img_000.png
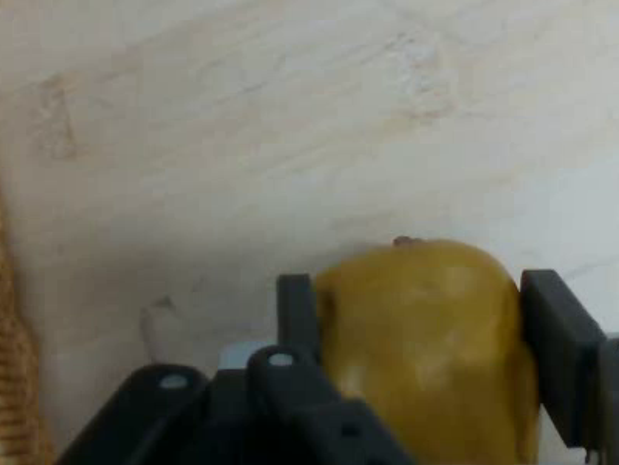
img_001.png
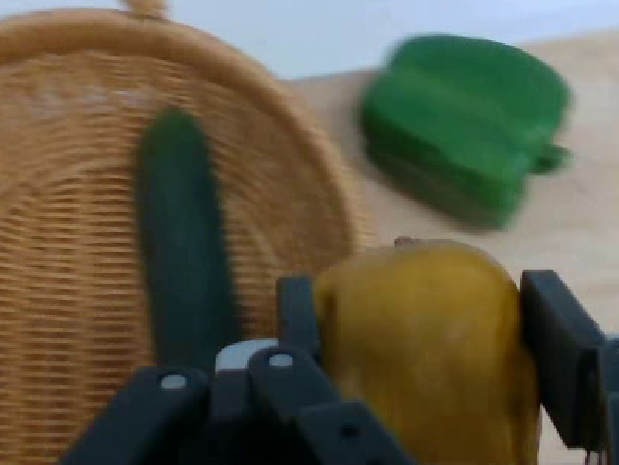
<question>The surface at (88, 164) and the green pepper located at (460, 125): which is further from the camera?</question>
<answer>the surface at (88, 164)</answer>
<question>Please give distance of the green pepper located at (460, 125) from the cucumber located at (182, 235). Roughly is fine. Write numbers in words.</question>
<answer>twelve centimetres</answer>
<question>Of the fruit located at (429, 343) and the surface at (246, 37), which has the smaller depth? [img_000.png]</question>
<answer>the fruit located at (429, 343)</answer>
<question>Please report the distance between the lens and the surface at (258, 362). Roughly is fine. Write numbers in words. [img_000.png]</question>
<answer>fifteen centimetres</answer>
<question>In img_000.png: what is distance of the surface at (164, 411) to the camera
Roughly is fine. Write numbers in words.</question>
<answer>thirteen centimetres</answer>
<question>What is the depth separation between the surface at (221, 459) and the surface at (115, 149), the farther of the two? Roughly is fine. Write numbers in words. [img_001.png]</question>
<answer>thirty-one centimetres</answer>
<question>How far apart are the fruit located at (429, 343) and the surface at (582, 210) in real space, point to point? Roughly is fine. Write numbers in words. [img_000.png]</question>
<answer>eight centimetres</answer>
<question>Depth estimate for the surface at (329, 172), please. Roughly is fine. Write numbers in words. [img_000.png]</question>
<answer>twenty-five centimetres</answer>
